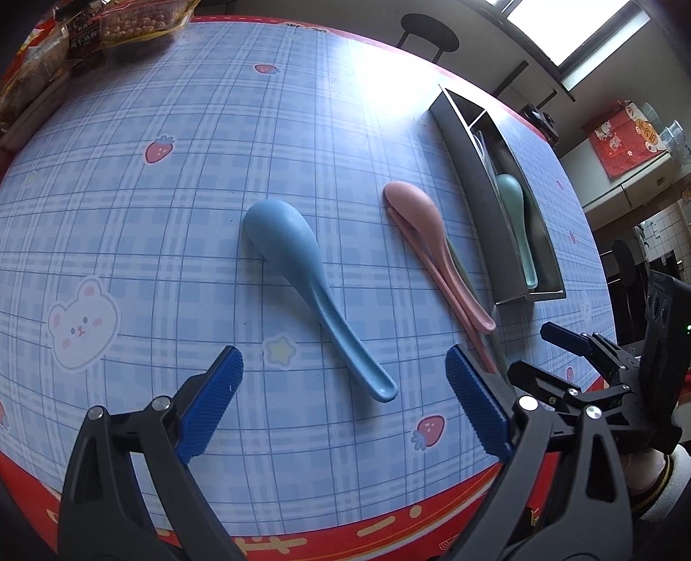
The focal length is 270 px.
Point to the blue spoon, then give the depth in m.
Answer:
(311, 276), 0.153 m

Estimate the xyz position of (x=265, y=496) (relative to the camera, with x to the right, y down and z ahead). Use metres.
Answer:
(-0.047, 0.128, 0.112)

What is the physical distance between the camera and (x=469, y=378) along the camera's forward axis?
87 mm

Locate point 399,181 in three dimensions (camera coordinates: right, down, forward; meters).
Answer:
(0.045, -0.080, 0.211)

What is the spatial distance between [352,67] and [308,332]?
337 mm

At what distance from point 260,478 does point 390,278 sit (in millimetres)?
157

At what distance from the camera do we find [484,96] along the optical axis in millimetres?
436

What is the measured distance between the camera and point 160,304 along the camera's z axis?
0.418 ft

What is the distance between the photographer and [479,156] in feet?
0.737

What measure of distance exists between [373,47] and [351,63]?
0.119 meters

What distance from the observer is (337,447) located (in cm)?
13.8

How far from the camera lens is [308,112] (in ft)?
0.708

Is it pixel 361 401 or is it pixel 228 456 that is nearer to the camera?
pixel 228 456

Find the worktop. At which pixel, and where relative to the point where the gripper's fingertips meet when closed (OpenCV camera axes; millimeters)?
(173, 216), offset (-112, -74, 15)

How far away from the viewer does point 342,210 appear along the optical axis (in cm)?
19.1

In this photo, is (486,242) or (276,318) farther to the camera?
(486,242)

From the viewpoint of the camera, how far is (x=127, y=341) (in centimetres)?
11.3

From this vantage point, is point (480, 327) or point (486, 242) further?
point (486, 242)

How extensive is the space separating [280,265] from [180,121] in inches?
6.44
